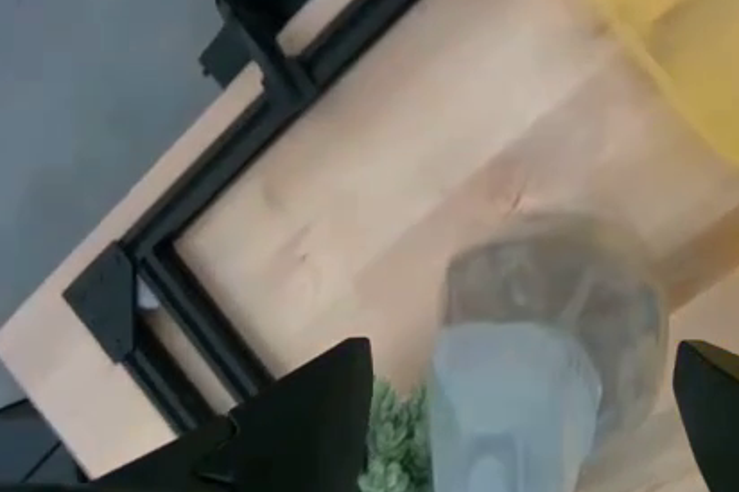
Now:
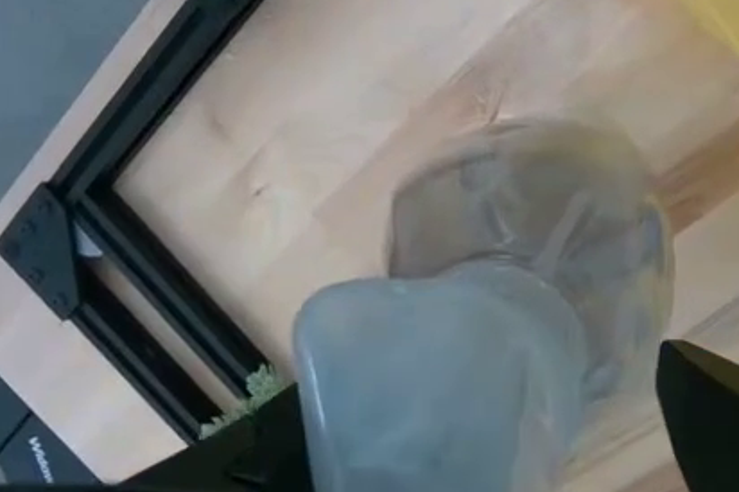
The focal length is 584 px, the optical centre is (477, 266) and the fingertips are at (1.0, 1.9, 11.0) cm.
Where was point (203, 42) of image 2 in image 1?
[268, 128]
